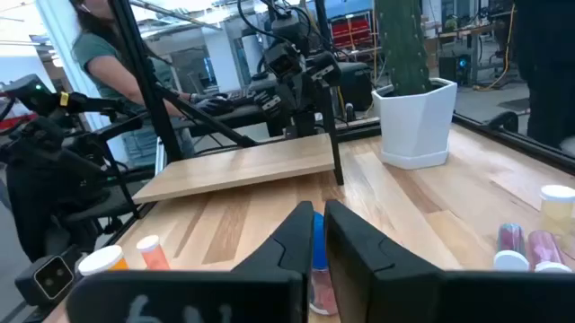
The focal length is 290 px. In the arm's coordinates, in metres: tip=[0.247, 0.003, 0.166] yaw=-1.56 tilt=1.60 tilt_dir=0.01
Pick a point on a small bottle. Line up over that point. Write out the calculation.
Small bottle: at (509, 259)
Spot straight below the gripper: below the image
Error right in the image ≈ 0.172 m
Error up in the image ≈ 0.136 m
Image right, in the arm's axes = (cos(yaw), sin(yaw)) = (cos(-1.56), sin(-1.56)) = (0.011, -1.000)
Image up, in the arm's axes = (-sin(yaw), cos(yaw)) = (1.000, 0.011)
Move = error right × image right + error up × image up = 0.172 × (0.011, -1.000) + 0.136 × (1.000, 0.011) = (0.138, -0.171) m
Goal = tip + move = (0.247, 0.003) + (0.138, -0.171) = (0.385, -0.168) m
Length of the move = √(0.138² + (-0.171)²) = 0.220 m
Lined up already (within 0.02 m)? 0.220 ≥ 0.02, so no
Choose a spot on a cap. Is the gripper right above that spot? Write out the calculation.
Cap: at (104, 257)
Spot straight below the gripper: below the image
Error right in the image ≈ -0.270 m
Error up in the image ≈ 0.199 m
Image right, in the arm's axes = (cos(yaw), sin(yaw)) = (cos(-1.56), sin(-1.56)) = (0.011, -1.000)
Image up, in the arm's axes = (-sin(yaw), cos(yaw)) = (1.000, 0.011)
Move = error right × image right + error up × image up = -0.270 × (0.011, -1.000) + 0.199 × (1.000, 0.011) = (0.196, 0.272) m
Goal = tip + move = (0.247, 0.003) + (0.196, 0.272) = (0.443, 0.275) m
Length of the move = √(0.196² + 0.272²) = 0.335 m
Lined up (within 0.02 m)? 0.335 ≥ 0.02, so no
